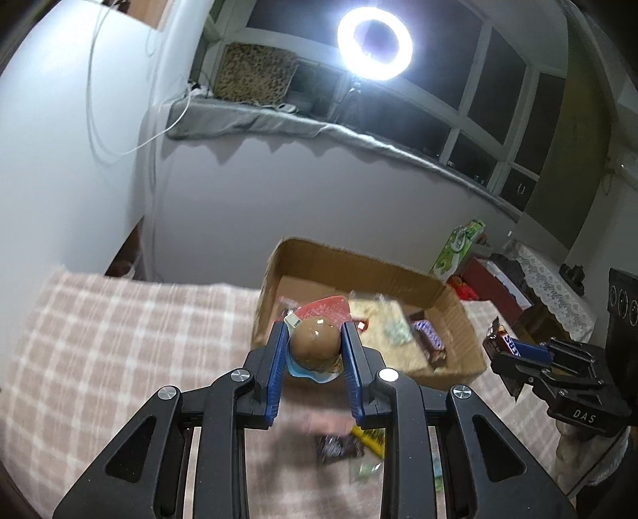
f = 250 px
**What's the camera's distance to the spot at column 150, row 383, in cm?**
16.7 cm

**Camera-to-spot at column 515, row 323 range, in cm?**
63.9 cm

**The spot at column 485, row 141 vs the spot at column 423, row 276, which is nearer the lens?**
the spot at column 423, row 276

